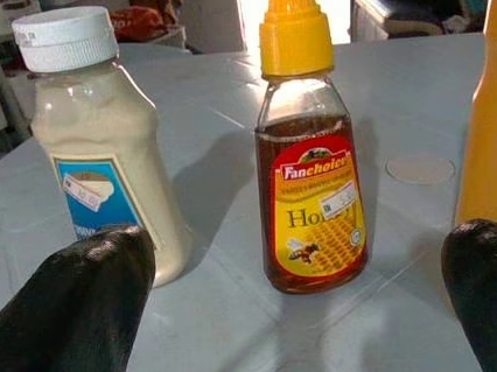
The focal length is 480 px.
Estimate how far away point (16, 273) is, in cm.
30.1
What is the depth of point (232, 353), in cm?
22.5
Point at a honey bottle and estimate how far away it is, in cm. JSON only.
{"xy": [309, 176], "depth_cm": 21.7}
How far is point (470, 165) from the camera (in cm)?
18.7
